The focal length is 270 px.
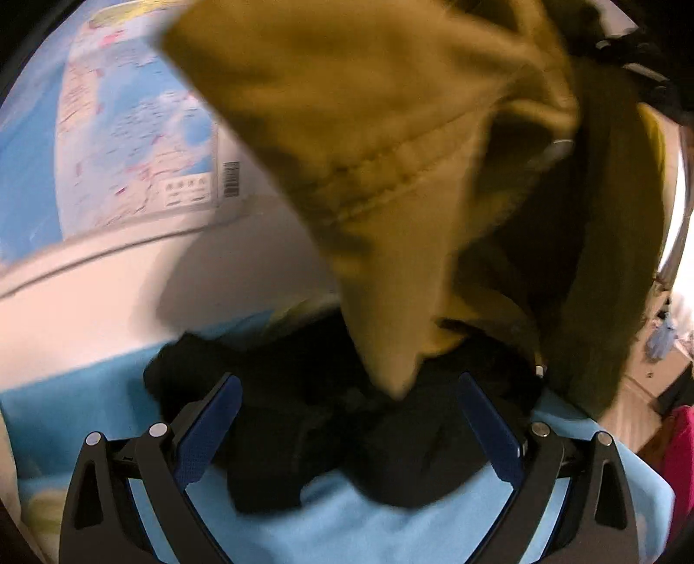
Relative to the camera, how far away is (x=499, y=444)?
0.064 m

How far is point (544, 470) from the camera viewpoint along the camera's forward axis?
43 mm

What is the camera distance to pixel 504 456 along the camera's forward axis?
0.197ft

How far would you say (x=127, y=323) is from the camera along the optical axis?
0.157 metres

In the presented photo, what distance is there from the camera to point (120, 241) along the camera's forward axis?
143 mm

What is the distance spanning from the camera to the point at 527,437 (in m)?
0.058
